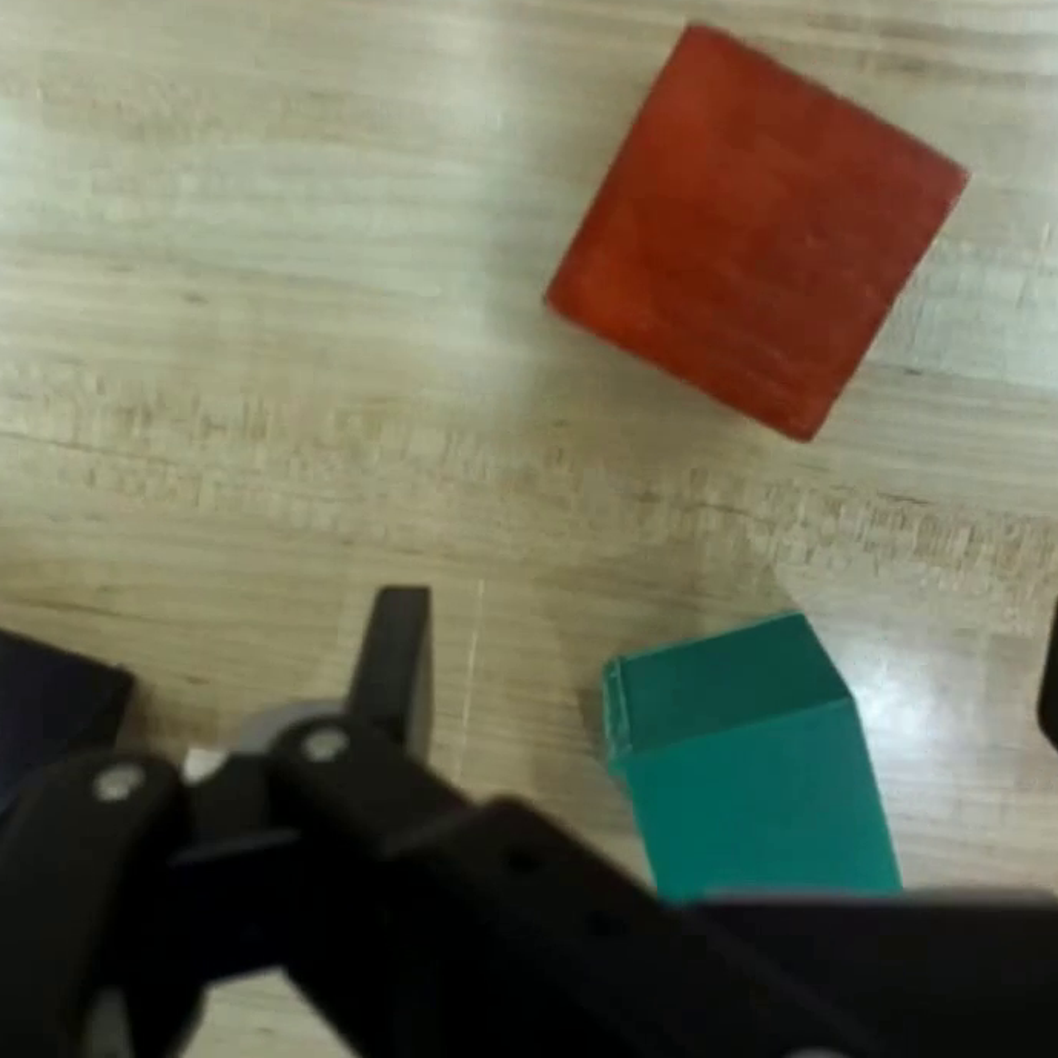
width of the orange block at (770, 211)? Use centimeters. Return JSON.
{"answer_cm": 5.0}
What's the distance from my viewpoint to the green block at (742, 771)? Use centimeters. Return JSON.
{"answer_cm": 19.8}
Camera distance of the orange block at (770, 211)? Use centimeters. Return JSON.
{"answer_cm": 17.6}
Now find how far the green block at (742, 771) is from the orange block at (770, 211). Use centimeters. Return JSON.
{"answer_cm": 9.5}
